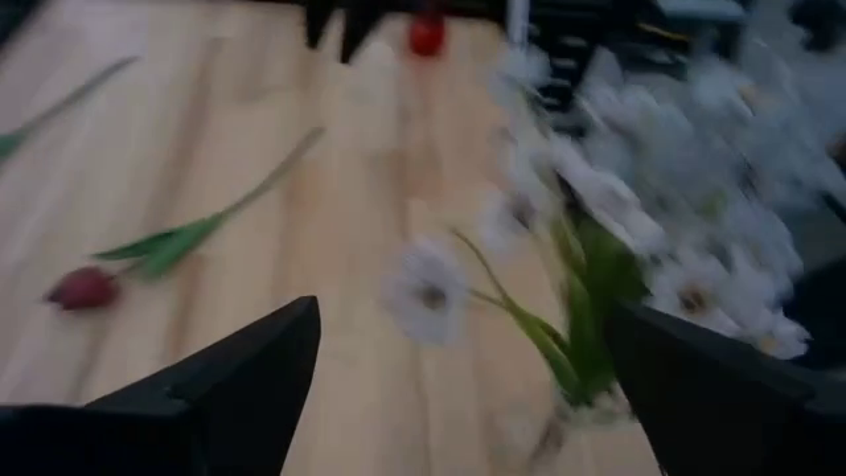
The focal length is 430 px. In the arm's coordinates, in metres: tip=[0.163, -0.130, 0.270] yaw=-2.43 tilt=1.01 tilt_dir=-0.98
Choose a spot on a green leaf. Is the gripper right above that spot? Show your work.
Green leaf: at (192, 236)
Spot straight below the gripper: below the picture
Offset right in the picture ≈ -0.199 m
Offset up in the picture ≈ 0.214 m
Picture right, in the arm's axes = (cos(yaw), sin(yaw)) = (cos(-2.43), sin(-2.43)) = (-0.757, -0.653)
Picture up, in the arm's axes = (-sin(yaw), cos(yaw)) = (0.653, -0.757)
Move = offset right × picture right + offset up × picture up = -0.199 × (-0.757, -0.653) + 0.214 × (0.653, -0.757) = (0.290, -0.032) m
Goal = tip + move = (0.163, -0.130) + (0.290, -0.032) = (0.453, -0.162) m
Distance to move = √(0.290² + (-0.032)²) = 0.292 m
Lined up (within 0.02 m)? 0.292 ≥ 0.02, so no
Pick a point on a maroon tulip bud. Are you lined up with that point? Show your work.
Maroon tulip bud: at (86, 290)
Spot straight below the gripper: below the picture
Offset right in the picture ≈ -0.260 m
Offset up in the picture ≈ 0.137 m
Picture right, in the arm's axes = (cos(yaw), sin(yaw)) = (cos(-2.43), sin(-2.43)) = (-0.757, -0.653)
Picture up, in the arm's axes = (-sin(yaw), cos(yaw)) = (0.653, -0.757)
Move = offset right × picture right + offset up × picture up = -0.260 × (-0.757, -0.653) + 0.137 × (0.653, -0.757) = (0.286, 0.066) m
Goal = tip + move = (0.163, -0.130) + (0.286, 0.066) = (0.449, -0.064) m
Distance to move = √(0.286² + 0.066²) = 0.294 m
Lined up (within 0.02 m)? 0.294 ≥ 0.02, so no
